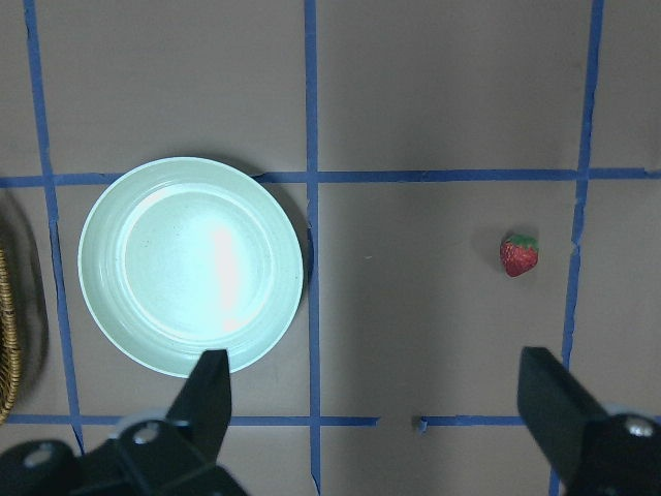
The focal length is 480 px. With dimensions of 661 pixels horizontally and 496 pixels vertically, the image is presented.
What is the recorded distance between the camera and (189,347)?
1.469 feet

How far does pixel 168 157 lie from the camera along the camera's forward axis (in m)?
0.426

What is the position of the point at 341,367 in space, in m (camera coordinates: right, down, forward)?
(0.003, 0.116, 0.460)

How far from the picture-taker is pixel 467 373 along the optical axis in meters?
0.459

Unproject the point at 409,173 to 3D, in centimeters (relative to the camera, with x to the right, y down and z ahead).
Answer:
(6.2, -6.4, 42.4)

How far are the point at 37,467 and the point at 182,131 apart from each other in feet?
1.212

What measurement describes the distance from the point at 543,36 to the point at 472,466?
40.2cm

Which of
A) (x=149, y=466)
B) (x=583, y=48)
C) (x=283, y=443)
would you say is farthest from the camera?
(x=283, y=443)

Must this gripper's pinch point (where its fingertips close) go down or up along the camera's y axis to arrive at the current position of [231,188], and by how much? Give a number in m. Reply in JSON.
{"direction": "up", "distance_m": 0.088}

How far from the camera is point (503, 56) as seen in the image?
1.325ft

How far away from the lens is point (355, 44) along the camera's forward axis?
40.4 cm

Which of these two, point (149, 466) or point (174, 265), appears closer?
point (149, 466)

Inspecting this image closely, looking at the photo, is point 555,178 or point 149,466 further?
point 555,178

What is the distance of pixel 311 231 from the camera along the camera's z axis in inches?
17.15

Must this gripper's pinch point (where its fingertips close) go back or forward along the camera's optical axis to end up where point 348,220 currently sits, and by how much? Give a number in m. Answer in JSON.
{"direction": "forward", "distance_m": 0.274}

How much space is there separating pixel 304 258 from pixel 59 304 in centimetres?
23.6

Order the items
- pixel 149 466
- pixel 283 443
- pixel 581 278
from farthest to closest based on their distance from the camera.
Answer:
pixel 283 443
pixel 581 278
pixel 149 466

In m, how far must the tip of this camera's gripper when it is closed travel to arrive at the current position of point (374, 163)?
0.287

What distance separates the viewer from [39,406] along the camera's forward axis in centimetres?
47.4

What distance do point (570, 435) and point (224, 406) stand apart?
0.091 meters

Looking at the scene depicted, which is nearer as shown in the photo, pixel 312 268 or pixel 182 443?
pixel 182 443

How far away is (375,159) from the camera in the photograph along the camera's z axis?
42.2 cm

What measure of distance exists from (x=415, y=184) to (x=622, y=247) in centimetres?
19.5

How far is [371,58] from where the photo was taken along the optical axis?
40.6 centimetres

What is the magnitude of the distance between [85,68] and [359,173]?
0.826 feet

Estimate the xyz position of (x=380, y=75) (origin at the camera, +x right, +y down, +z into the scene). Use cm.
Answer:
(3.5, -14.4, 40.9)

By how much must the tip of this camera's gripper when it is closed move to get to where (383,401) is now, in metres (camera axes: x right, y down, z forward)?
(0.032, 0.112, 0.307)
